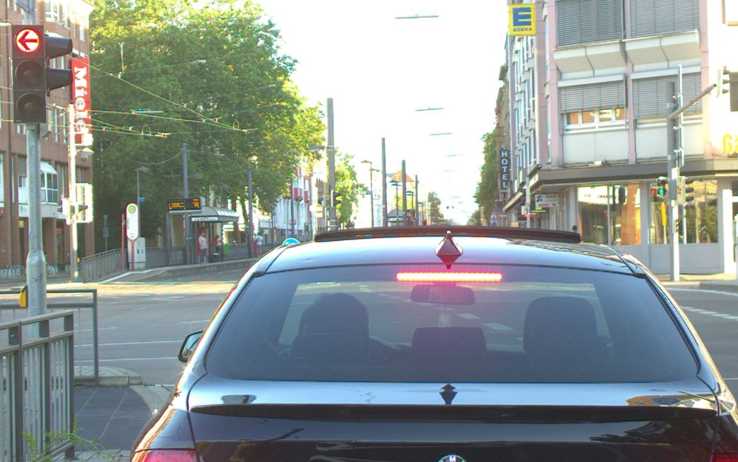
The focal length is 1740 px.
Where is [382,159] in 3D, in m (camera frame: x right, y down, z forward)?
(0.58, -3.15, 77.01)

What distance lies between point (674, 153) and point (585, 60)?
492cm

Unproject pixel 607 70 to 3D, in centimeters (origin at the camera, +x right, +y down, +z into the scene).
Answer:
(829, -554, 6059)

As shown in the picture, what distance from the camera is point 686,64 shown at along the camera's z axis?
58.0 meters

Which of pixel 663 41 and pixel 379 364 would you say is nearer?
pixel 379 364

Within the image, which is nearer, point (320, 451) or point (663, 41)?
point (320, 451)

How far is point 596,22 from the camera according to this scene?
60636mm

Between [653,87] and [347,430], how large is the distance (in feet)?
184

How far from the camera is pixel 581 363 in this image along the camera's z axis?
182 inches

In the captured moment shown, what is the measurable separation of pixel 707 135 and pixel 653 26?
429cm

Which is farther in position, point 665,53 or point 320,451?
point 665,53

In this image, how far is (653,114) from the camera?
2321 inches

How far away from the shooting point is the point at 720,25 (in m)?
56.6

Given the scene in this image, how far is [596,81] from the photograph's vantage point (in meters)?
60.5

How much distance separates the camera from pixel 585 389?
4469 mm

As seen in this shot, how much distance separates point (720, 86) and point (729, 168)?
2709mm

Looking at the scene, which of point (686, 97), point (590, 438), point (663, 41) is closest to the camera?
point (590, 438)

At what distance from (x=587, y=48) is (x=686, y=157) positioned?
25.6 ft

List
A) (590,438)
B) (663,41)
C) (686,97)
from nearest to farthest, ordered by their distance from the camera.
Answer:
(590,438) < (686,97) < (663,41)

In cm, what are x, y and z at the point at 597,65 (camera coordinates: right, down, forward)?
(796, -573, 6067)

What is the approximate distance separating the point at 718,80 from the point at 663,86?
2.38m

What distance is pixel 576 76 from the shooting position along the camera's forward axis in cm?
6150

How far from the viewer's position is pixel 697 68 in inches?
2131
